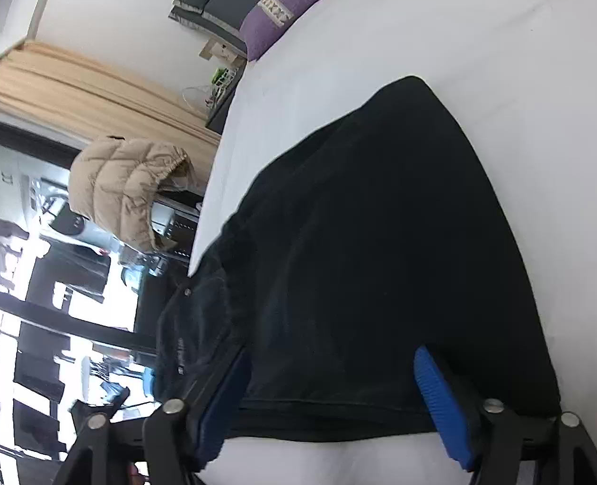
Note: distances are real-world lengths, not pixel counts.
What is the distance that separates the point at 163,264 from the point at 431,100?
1.622 m

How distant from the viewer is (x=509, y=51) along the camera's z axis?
5.45 inches

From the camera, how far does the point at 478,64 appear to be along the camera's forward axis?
160 mm

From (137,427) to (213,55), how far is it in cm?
212.2

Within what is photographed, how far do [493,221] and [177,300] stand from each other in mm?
446

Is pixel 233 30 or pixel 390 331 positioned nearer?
pixel 390 331

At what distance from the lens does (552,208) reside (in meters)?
0.098

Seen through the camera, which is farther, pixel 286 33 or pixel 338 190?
pixel 286 33

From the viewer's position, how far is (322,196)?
0.691 ft

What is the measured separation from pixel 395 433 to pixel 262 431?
0.112 metres

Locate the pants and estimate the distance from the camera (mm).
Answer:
(377, 251), 158 mm

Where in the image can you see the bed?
[566,109]

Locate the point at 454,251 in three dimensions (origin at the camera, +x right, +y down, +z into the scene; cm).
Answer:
(7.3, 0.3, 12.3)

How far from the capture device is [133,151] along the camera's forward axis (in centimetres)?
120.7

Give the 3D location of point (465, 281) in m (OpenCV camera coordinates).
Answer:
(0.075, 0.016, 0.114)

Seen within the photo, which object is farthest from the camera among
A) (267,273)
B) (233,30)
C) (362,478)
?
(233,30)

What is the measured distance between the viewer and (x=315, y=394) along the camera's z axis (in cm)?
15.9

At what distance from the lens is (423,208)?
0.143 m

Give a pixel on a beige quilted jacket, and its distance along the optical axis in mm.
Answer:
[126,179], 1154 mm

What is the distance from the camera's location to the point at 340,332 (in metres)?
0.161
